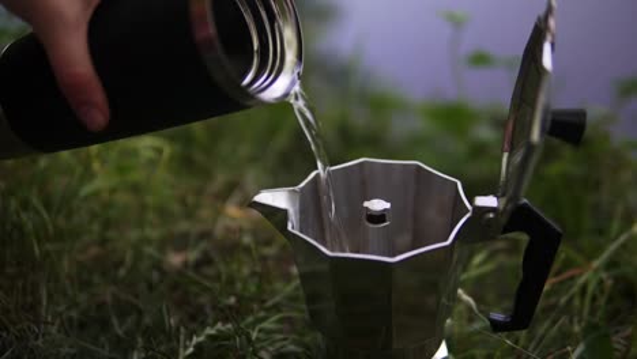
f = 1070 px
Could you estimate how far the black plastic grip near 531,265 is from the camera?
24.9 inches

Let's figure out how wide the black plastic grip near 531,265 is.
0.6 inches

